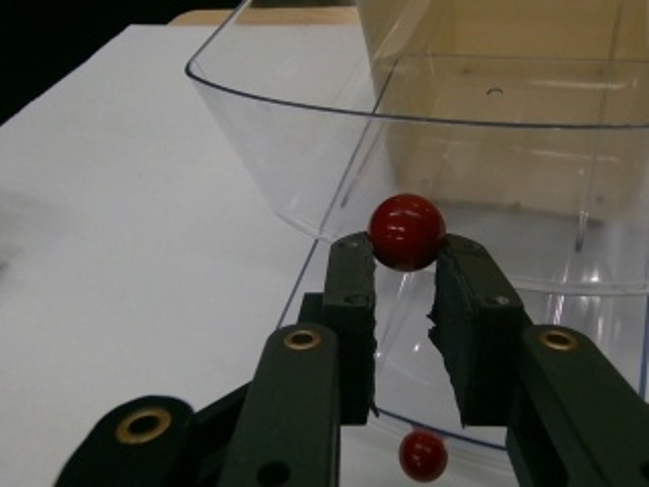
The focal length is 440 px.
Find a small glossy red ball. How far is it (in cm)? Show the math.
Position in the image: (420, 447)
Edge pixels: (400, 456), (447, 456)
Apparent size = 447 - 400 = 47 px
Real size ≈ 1.6 cm
Depth = focal length × real size / apparent size = 440 × 1.6 / 47 = 15.0 cm
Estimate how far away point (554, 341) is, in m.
0.071
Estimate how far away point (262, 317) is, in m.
0.247
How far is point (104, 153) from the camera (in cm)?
39.7
